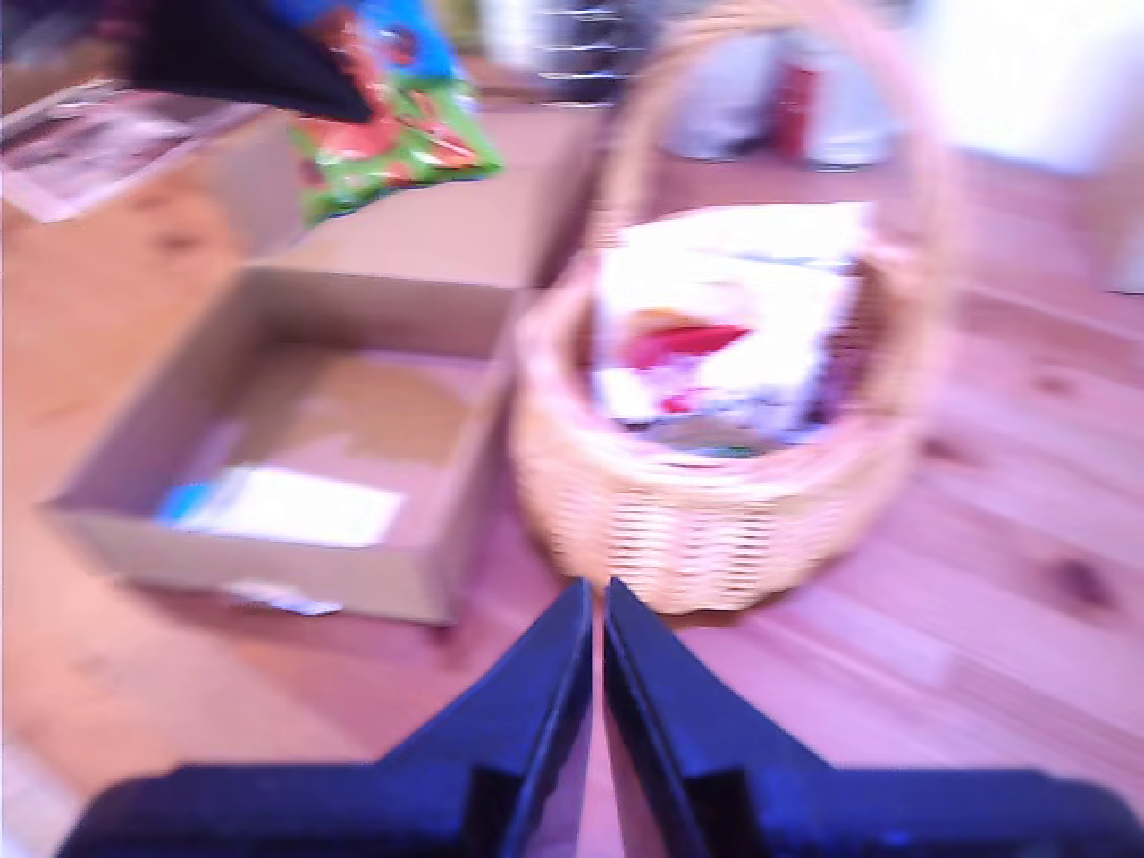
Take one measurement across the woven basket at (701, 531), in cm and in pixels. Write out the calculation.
True size ~ 18.6 cm
Edges: (588, 232), (930, 390)
Apparent size = sqrt((930 - 588)**2 + (390 - 232)**2) = 377 px
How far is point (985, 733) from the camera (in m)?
0.375
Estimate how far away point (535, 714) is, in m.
0.088
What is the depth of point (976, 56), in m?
0.651
